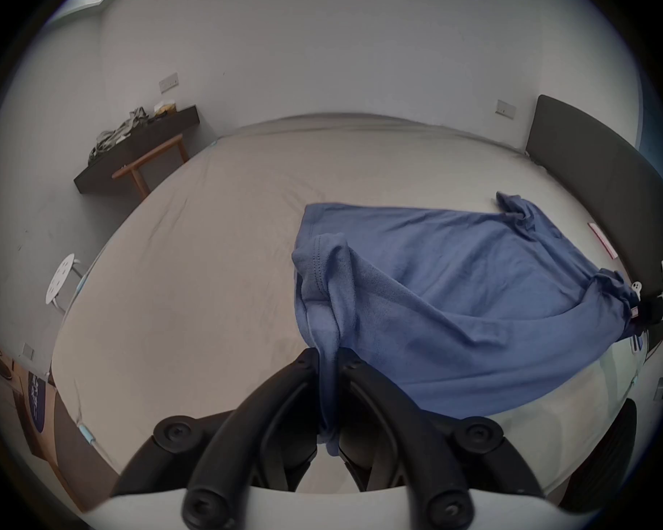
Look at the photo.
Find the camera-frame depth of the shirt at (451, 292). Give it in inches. The depth is 8.4 inches.
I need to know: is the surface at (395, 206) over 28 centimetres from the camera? Yes.
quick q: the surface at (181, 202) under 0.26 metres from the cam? No.
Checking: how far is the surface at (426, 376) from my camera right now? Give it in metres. 0.159 metres.
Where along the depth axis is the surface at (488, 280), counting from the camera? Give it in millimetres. 228 millimetres.
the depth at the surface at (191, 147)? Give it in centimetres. 110.8 centimetres, roughly.
